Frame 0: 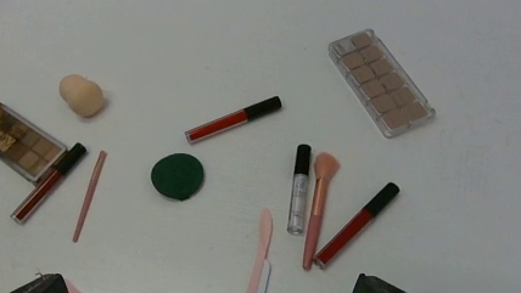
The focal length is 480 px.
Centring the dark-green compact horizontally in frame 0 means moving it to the right.
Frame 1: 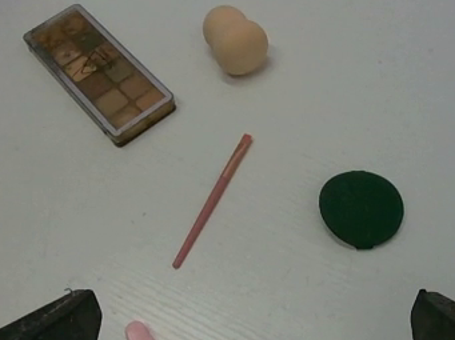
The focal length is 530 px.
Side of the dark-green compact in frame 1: right.
